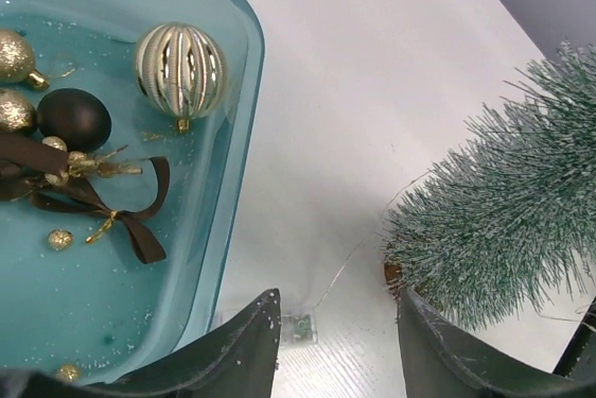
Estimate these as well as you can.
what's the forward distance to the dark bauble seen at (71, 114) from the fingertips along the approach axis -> 0.183 m
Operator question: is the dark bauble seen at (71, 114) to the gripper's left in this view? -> Yes
